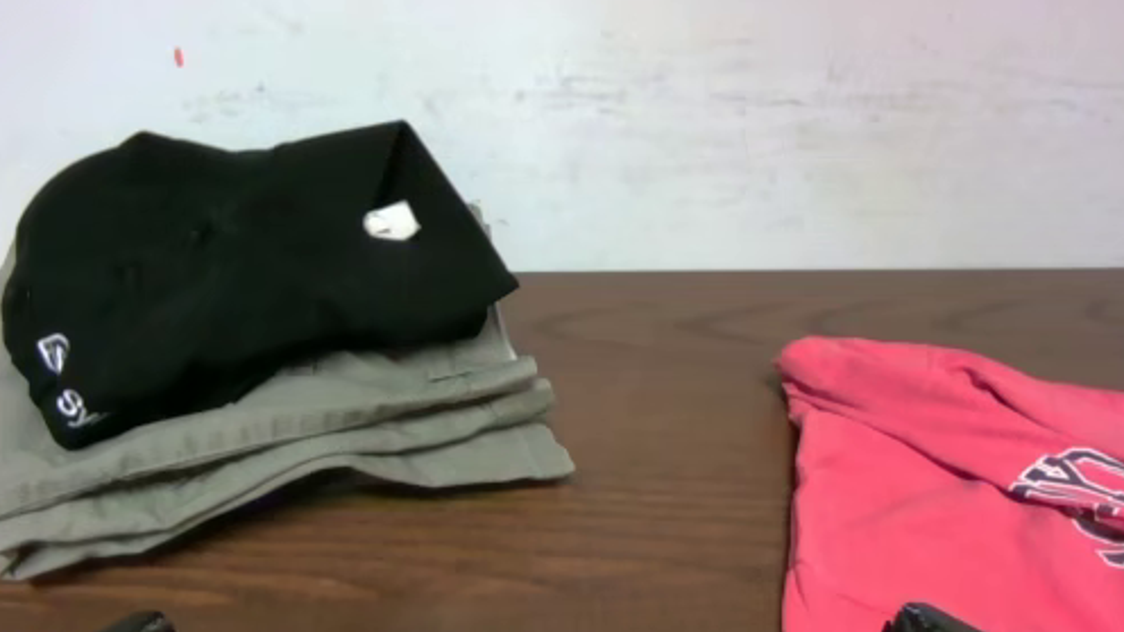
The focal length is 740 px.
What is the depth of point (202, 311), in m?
0.32
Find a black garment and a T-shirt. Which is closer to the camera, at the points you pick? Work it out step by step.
Black garment: pixel (202, 268), depth ≈ 33.6 cm
T-shirt: pixel (1029, 501), depth ≈ 38.0 cm
Comparison: 33.6 < 38.0
Answer: black garment
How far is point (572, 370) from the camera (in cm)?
48.1
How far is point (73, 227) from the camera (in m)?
0.35
